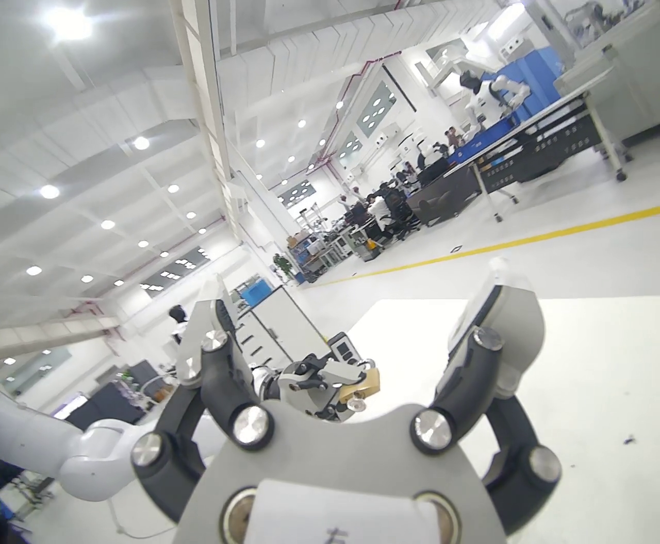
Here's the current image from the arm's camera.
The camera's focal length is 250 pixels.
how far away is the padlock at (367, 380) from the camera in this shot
Somewhere near 0.8 feet.
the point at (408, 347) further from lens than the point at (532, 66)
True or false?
False.
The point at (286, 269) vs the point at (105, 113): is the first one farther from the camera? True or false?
True.
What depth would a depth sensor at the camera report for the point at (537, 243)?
Around 6.1 feet.
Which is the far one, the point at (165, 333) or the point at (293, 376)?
The farther one is the point at (165, 333).
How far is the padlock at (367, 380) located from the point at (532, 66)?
Estimated: 14.0 feet.
